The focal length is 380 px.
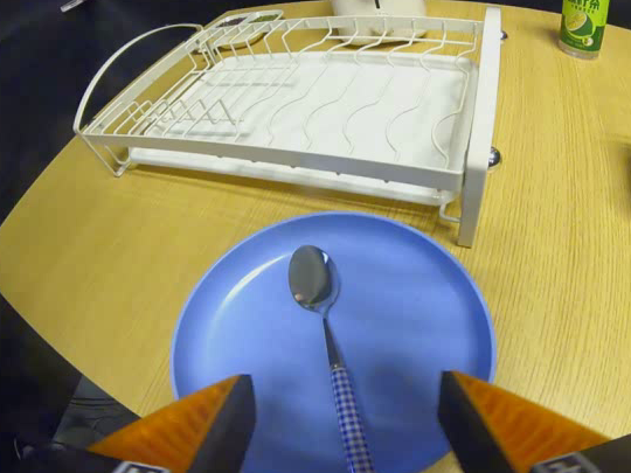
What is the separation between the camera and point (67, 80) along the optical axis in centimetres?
68.5

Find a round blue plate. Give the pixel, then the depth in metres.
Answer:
[408,324], 0.217 metres

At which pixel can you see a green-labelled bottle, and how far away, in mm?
(587, 1), 281 mm

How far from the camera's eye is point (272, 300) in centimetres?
24.5

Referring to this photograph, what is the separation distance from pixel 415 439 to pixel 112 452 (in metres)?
0.150

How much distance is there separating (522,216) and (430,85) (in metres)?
0.194

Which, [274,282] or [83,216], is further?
[83,216]

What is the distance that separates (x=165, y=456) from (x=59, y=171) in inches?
21.42

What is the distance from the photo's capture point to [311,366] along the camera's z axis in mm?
216

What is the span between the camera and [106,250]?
0.338 meters

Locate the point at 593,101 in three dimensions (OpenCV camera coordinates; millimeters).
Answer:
(305, -175, 318)

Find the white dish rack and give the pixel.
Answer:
(302, 105)

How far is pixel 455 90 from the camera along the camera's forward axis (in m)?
0.345

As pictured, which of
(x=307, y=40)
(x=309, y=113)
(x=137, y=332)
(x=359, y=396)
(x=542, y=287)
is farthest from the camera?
(x=307, y=40)

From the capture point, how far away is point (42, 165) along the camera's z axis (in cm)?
73.1

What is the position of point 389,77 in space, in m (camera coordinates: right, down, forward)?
(0.078, -0.201, 0.382)

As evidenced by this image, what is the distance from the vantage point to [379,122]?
0.342 metres

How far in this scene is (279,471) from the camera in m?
0.167

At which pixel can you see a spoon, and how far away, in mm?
[331,356], 209 mm

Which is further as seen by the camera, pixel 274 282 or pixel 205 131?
pixel 205 131

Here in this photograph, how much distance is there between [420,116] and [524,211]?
14.4cm
